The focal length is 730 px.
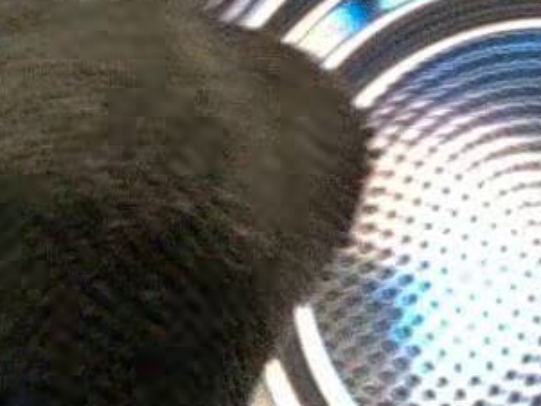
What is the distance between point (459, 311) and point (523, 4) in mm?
215

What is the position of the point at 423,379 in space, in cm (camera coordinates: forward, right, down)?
(46.8, 9.7, 11.1)

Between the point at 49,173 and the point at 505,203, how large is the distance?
1.484 ft

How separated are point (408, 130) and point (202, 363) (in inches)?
17.80

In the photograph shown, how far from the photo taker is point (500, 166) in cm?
48.5

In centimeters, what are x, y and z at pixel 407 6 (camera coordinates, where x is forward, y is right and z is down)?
(50.3, 9.7, -13.9)

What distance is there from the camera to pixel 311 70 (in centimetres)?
8.0

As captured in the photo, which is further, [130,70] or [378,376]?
[378,376]

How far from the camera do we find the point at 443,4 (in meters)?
0.500

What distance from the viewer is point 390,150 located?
0.500 metres

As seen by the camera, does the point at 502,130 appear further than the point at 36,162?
Yes

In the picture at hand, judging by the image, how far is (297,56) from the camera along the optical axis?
0.269ft

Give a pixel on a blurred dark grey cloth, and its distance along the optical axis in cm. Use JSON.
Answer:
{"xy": [45, 148], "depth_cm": 6.2}

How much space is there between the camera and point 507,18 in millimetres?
495

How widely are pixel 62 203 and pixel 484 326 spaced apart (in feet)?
1.440

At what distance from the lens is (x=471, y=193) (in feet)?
1.593

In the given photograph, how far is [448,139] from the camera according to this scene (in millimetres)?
495
